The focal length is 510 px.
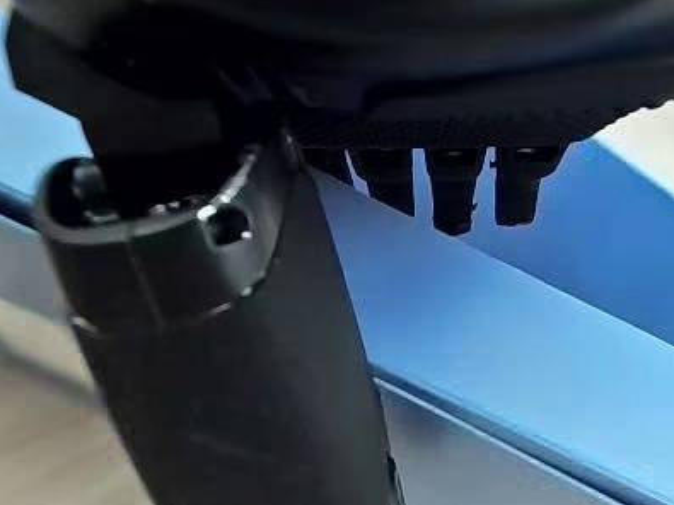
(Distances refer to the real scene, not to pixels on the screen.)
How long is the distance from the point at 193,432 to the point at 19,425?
26.1 centimetres

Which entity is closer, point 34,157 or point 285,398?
point 285,398

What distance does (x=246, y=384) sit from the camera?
0.198ft

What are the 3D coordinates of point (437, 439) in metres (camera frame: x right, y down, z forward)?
(0.019, 0.036, 0.094)

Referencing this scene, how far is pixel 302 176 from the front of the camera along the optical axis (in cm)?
6.3

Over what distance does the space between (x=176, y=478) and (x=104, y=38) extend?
0.170 ft

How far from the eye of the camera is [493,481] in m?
0.099

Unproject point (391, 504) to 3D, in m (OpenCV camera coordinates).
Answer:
(0.009, 0.041, 0.081)

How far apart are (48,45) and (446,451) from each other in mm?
88

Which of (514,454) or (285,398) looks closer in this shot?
(285,398)

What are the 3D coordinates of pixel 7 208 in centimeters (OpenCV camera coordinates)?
(-5.8, -0.7, 10.1)

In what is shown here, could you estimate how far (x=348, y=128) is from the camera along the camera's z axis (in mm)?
66

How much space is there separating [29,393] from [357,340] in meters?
0.274

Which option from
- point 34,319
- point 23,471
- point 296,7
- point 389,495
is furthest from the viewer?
point 23,471

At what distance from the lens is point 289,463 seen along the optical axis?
0.220ft

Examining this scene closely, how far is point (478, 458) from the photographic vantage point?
0.308 ft

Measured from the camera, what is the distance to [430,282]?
97mm

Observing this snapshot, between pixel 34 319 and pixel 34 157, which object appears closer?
pixel 34 157

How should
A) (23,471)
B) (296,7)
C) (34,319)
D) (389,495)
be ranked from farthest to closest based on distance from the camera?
(23,471)
(34,319)
(389,495)
(296,7)

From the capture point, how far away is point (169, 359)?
5.9 cm

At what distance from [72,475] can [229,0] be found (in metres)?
0.279

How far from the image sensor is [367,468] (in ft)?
0.239

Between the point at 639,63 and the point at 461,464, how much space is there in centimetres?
7.9
